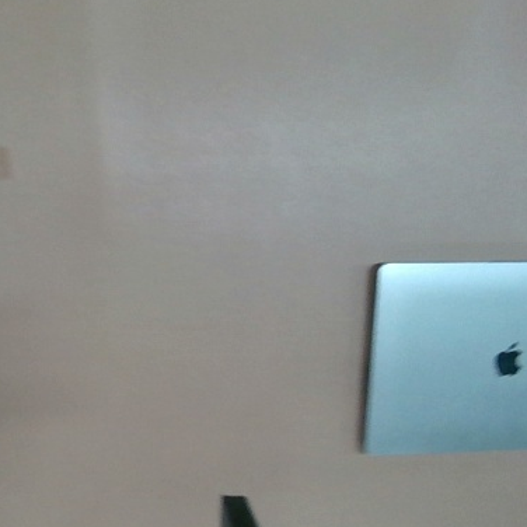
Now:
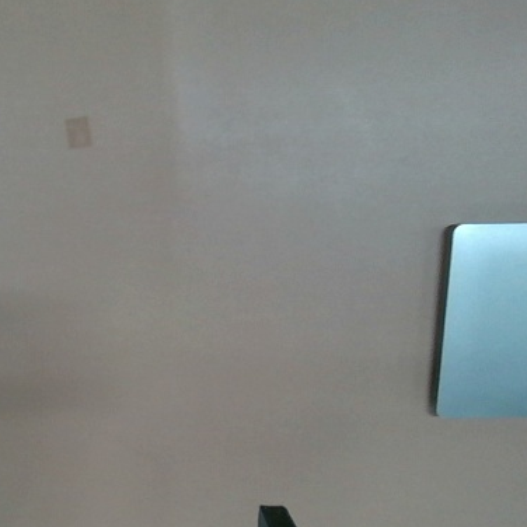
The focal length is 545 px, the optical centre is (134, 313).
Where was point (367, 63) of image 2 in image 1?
[294, 101]
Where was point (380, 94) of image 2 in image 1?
[307, 132]
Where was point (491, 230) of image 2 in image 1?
[414, 269]
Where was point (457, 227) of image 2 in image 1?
[383, 266]
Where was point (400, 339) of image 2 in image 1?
[329, 378]
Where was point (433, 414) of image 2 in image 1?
[362, 451]
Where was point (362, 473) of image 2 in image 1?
[294, 513]
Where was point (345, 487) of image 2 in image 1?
out of view
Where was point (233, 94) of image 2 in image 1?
[159, 128]
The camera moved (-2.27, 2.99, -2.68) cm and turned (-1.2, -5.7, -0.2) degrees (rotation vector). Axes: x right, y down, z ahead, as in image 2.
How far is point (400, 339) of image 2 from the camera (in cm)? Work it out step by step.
Same point in image 1: (329, 378)
Lens distortion: small
With the camera's turn undone = (329, 378) rotated by (1.2, 5.7, 0.2) degrees = (392, 370)
Shift in y = 370 - 339 = 31 px
Pixels from centre = 370 - 313 = 57 px
Depth = (focal length * move down - pixels from centre * move ahead) / shift = (545 * 2.99 - 57 * (-2.68)) / 31 = (1629.55 - (-152.76)) / 31 = 1782.31 / 31 = 57.5 cm
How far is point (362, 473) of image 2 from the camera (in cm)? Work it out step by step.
Same point in image 1: (294, 513)
Lens distortion: small
With the camera's turn undone = (294, 513) rotated by (1.2, 5.7, 0.2) degrees = (353, 508)
Shift in y = 508 - 473 = 35 px
Pixels from centre = 508 - 313 = 195 px
Depth = (focal length * move down - pixels from centre * move ahead) / shift = (545 * 2.99 - 195 * (-2.68)) / 35 = (1629.55 - (-522.6)) / 35 = 2152.15 / 35 = 61.5 cm
